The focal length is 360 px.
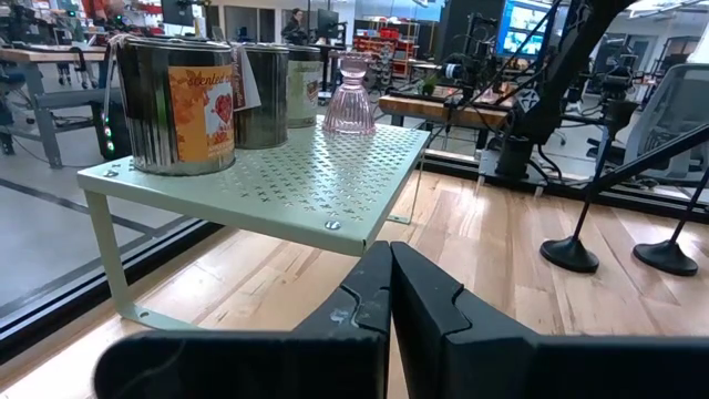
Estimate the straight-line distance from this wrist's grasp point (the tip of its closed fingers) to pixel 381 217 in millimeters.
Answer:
124

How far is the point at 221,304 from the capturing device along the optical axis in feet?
1.135

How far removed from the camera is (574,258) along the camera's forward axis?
45.7 cm

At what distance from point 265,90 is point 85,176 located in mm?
159

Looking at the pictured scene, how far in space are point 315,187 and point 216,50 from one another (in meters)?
0.119

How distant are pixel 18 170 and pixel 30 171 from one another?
8.3cm

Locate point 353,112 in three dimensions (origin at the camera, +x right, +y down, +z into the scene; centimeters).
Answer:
(-0.4, -10.7, 42.8)

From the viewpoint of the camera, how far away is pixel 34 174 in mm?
2521

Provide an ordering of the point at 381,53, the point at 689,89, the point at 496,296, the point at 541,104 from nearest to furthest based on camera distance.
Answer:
1. the point at 496,296
2. the point at 541,104
3. the point at 689,89
4. the point at 381,53

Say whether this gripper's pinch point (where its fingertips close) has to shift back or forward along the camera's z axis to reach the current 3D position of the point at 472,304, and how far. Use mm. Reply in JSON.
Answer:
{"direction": "back", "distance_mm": 42}

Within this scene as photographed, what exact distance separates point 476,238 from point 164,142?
16.02 inches

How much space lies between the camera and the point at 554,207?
2.069ft

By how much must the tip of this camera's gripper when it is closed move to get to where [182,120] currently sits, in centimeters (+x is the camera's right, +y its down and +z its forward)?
(-13.2, -7.6, 13.8)

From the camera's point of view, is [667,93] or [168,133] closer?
[168,133]

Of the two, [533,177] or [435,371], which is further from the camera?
[533,177]

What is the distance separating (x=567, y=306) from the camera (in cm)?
38.2

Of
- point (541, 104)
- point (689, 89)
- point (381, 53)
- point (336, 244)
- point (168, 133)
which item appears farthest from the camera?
point (381, 53)

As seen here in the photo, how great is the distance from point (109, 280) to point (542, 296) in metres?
0.431

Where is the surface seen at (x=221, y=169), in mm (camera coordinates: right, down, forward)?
(-107, -26, 281)

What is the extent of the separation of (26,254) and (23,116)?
5.898 ft

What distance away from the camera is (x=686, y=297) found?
0.414 metres

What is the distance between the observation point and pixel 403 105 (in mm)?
1719

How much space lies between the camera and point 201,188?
0.803 ft

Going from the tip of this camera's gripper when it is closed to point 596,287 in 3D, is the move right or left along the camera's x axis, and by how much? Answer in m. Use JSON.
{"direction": "right", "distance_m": 0.270}

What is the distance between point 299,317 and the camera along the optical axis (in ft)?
1.107

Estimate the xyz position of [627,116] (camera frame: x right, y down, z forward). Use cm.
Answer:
(33.4, -10.5, 43.9)
